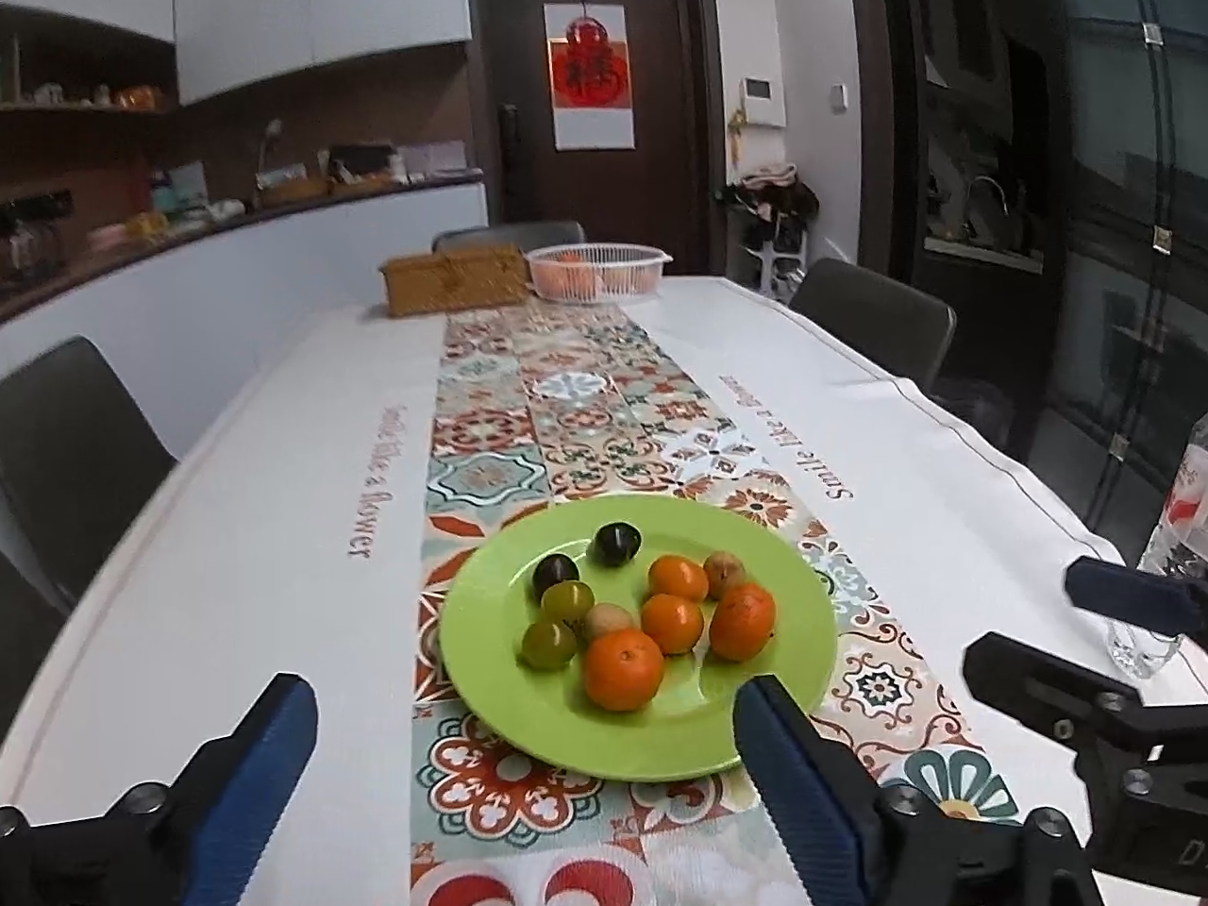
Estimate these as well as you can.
**How wide should I open the fingers to get around the orange at (623, 663), in centimetres? Round it. Answer in JSON.**
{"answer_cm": 4}

**How far do you reckon the wicker box at (461, 280) is from the brown fruit at (722, 569), in centimetres? Round it. Answer in JSON.**
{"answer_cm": 82}

**how far away is the orange at (623, 663) from the camera in this shot
Measure in centimetres. Round it. Answer in JSON.**
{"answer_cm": 26}

